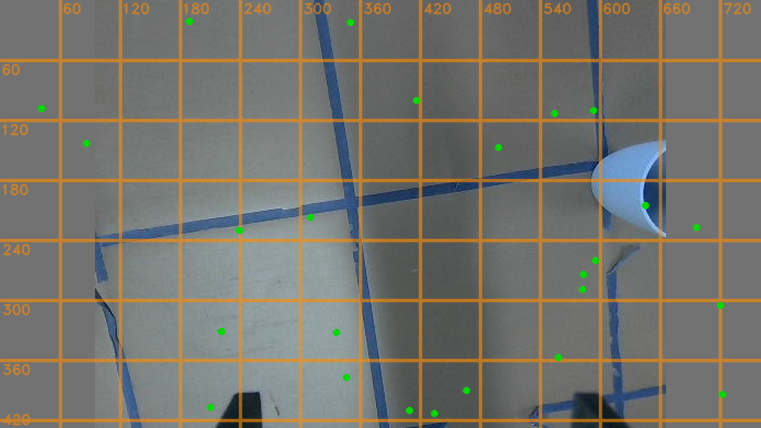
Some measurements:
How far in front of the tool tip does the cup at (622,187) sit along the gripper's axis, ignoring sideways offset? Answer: around 257 millimeters
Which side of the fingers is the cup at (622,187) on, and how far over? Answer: right by 185 millimeters
